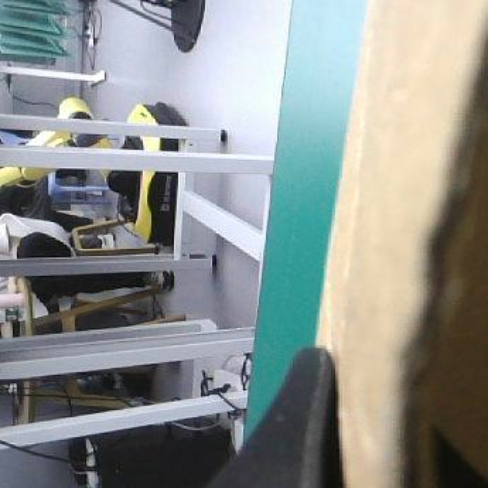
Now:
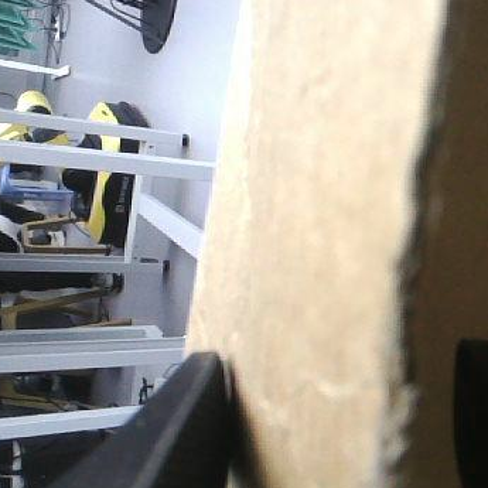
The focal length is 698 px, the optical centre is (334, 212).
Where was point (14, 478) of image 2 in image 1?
[90, 474]
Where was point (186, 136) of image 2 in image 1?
[223, 132]
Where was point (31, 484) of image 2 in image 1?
[107, 479]
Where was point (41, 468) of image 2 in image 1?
[114, 463]
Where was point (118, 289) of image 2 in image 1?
[169, 286]
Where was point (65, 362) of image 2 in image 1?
[127, 360]
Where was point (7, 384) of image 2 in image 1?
[73, 384]
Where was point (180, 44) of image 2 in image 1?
[211, 41]
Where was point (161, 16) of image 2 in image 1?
[191, 14]
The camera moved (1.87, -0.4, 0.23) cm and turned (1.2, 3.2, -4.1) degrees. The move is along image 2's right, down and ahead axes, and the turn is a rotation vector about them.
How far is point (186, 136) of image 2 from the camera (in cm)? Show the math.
Match in image 1: (223, 132)
Lens distortion: small
With the camera's turn undone = (223, 132) rotated by (-1.2, -3.2, 4.1) degrees = (189, 137)
Disparity in x = 189 - 186 = 3 px, too small to triangulate
Estimated depth ≈ 339.0 cm
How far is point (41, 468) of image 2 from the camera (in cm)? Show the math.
Match in image 1: (114, 463)
Lens distortion: small
With the camera's turn undone = (114, 463) rotated by (-1.2, -3.2, 4.1) degrees = (50, 467)
Disparity in x = 50 - 41 = 9 px, too small to triangulate
Estimated depth ≈ 245.8 cm
